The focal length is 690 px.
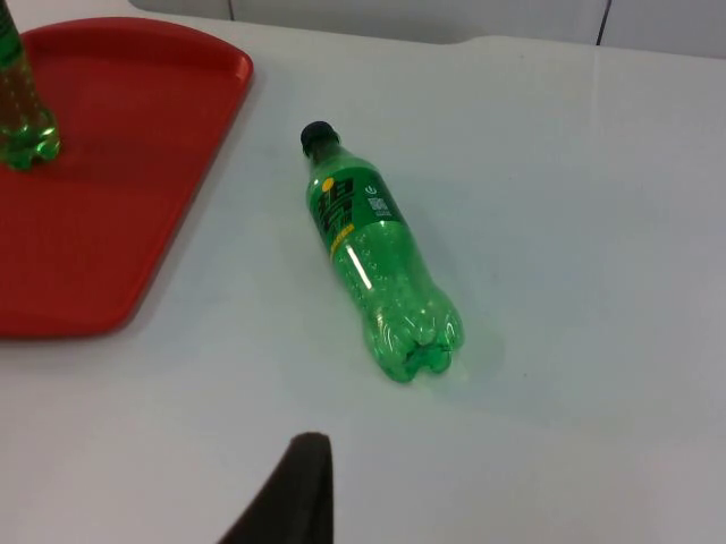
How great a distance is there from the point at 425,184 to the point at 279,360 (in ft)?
0.693

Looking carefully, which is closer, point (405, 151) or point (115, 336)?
point (115, 336)

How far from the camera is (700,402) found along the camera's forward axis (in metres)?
0.445

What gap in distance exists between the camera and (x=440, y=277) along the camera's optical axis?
0.515 metres

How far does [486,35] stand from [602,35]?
0.382 feet

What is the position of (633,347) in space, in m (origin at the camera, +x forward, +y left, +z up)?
(0.473, -0.184, -0.038)

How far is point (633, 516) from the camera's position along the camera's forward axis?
39.7 cm

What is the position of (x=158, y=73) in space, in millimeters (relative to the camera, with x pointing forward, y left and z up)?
(688, 201, 216)

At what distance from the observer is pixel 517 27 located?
0.716m

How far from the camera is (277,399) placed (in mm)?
448

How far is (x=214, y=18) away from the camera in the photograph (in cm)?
78.3

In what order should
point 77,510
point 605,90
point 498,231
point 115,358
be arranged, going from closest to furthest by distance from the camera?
point 77,510
point 115,358
point 498,231
point 605,90

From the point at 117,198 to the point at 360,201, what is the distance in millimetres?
217

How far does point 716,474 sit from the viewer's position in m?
0.413

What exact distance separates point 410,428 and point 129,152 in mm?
357

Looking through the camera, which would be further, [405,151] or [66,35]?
[66,35]

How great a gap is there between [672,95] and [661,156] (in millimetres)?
96

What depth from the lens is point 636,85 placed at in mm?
671

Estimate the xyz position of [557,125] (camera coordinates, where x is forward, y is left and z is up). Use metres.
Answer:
(0.633, -0.178, 0.152)

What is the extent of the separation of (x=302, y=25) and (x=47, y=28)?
261mm

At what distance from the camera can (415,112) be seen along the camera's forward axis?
2.124ft

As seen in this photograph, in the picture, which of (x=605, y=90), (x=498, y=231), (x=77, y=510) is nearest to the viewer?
(x=77, y=510)

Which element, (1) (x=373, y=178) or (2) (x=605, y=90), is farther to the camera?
(2) (x=605, y=90)
